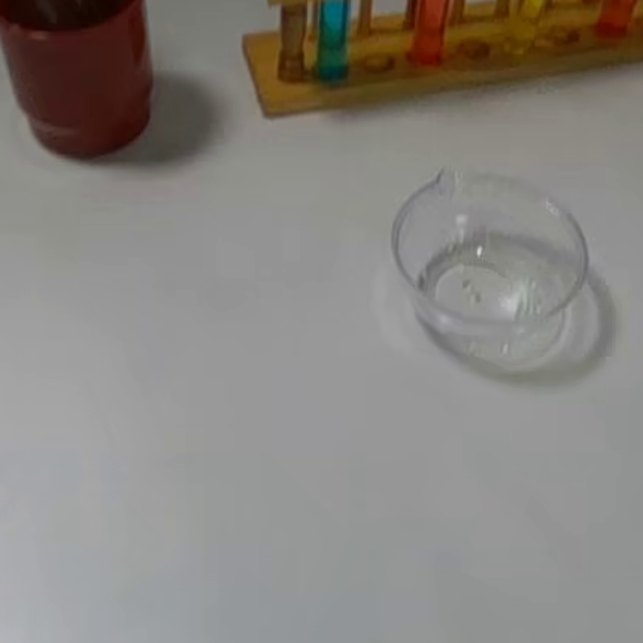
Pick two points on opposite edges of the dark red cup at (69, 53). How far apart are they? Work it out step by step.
Real size ≈ 7.3 cm
Endpoints: (8, 69), (147, 34)
Size in pixels = √((147 − 8)² + (69 − 34)²) = 143 px
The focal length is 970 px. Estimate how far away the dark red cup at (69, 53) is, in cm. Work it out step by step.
Distance from the camera = focal length × real size ÷ size in pixels = 970 × 7.3 ÷ 143 = 49.5 cm
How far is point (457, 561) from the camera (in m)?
0.383
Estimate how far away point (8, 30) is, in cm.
47.1
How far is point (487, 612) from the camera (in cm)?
37.0
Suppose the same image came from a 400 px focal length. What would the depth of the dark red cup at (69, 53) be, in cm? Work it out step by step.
Distance from the camera = focal length × real size ÷ size in pixels = 400 × 7.3 ÷ 143 = 20.4 cm
